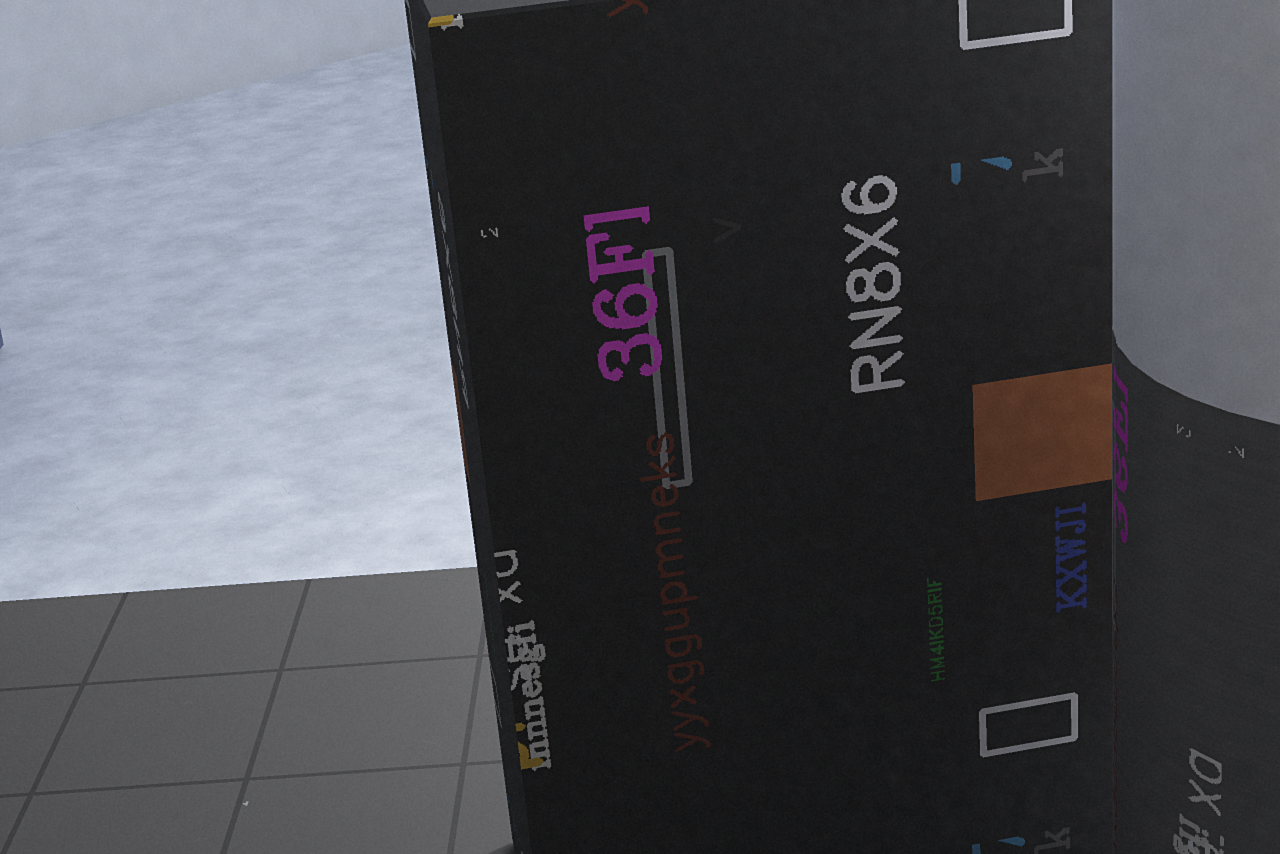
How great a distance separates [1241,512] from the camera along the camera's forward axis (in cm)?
32.0

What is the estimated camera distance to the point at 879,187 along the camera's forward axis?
1.322 ft

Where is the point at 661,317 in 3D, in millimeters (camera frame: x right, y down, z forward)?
(4, -20, 405)

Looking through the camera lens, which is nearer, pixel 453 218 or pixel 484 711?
pixel 453 218

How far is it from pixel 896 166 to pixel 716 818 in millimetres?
138

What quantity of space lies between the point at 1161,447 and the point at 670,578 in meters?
0.122

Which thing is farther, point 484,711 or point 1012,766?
point 484,711

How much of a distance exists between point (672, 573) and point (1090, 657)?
0.091 m

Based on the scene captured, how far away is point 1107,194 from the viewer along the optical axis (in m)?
0.412

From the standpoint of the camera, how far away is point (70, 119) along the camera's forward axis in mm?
3670

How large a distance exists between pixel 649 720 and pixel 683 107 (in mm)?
123

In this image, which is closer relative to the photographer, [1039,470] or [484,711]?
[1039,470]

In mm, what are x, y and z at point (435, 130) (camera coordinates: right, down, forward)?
(-37, -53, 398)

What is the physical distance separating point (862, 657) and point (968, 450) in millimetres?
47

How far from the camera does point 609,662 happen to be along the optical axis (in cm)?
43.0

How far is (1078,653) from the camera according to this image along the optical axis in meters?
0.449

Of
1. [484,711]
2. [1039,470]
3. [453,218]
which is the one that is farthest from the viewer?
[484,711]

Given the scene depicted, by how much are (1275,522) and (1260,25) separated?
7.1 cm

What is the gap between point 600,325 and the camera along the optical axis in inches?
15.86

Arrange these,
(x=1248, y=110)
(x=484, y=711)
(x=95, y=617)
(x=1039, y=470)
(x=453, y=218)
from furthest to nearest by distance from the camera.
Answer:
(x=95, y=617) > (x=484, y=711) > (x=1039, y=470) > (x=453, y=218) > (x=1248, y=110)

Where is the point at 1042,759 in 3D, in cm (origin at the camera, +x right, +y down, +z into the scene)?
(8.3, 6.9, 45.7)

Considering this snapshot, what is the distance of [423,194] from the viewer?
316.9 cm

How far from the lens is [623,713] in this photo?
435mm
